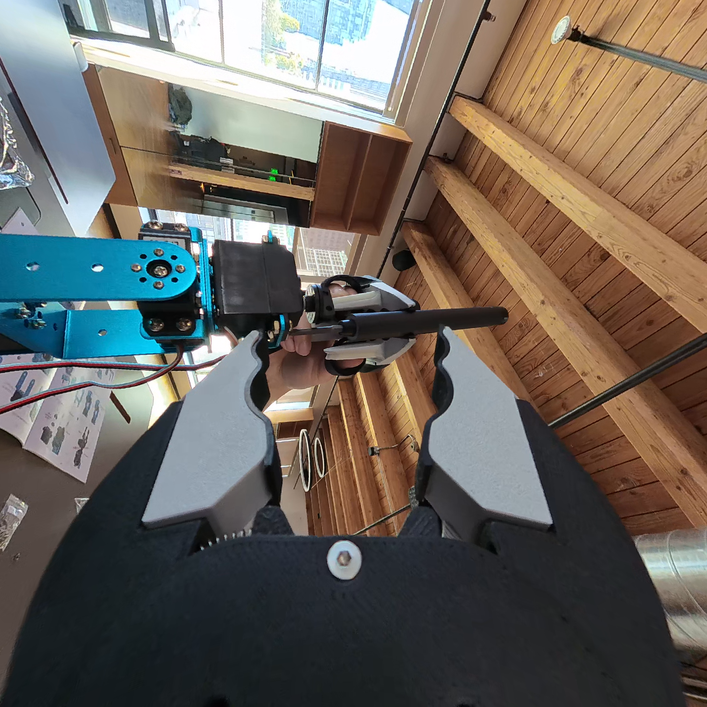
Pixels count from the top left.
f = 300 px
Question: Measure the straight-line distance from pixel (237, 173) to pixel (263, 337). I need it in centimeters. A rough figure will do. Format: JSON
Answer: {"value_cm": 314}

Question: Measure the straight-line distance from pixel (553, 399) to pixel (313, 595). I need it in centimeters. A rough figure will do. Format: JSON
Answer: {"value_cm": 259}

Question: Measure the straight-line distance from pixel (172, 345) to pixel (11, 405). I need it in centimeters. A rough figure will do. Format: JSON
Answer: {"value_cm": 22}

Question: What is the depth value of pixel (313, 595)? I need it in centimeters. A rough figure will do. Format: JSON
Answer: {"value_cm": 5}

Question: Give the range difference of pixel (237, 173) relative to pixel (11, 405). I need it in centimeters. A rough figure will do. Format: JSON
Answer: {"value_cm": 239}

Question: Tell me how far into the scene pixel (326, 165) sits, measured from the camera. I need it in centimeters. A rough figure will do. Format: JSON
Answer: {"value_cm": 296}

